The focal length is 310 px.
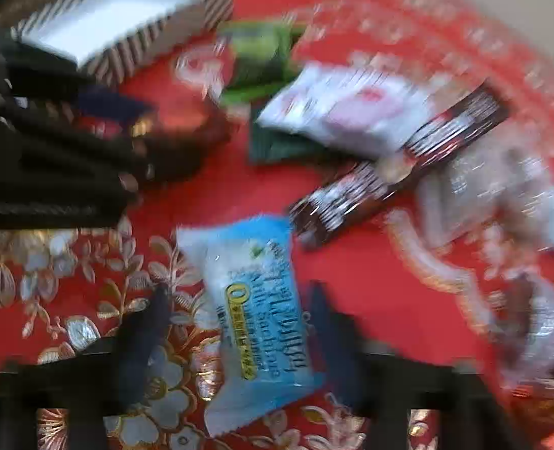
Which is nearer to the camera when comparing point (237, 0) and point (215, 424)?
point (215, 424)

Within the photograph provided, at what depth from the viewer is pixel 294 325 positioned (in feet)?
0.376

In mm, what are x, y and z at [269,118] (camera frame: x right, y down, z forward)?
(-3, -56, 157)

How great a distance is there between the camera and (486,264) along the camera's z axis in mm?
148

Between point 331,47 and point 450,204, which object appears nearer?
point 450,204

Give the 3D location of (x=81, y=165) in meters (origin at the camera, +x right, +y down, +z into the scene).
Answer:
(-0.057, -0.017, 0.077)

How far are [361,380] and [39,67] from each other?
0.570 ft

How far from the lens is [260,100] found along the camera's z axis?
0.187m

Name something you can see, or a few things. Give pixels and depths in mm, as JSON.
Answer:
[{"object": "striped box", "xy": [124, 23], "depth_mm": 255}]

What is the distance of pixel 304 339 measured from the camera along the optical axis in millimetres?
115

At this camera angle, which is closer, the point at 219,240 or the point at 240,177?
the point at 219,240

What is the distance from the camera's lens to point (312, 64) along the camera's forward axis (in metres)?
0.222

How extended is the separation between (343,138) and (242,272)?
7.9 cm

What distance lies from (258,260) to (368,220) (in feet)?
0.220

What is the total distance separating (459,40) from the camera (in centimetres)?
29.3

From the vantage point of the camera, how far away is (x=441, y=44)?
0.275 m

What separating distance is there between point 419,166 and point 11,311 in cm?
22.2

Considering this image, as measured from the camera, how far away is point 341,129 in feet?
0.466
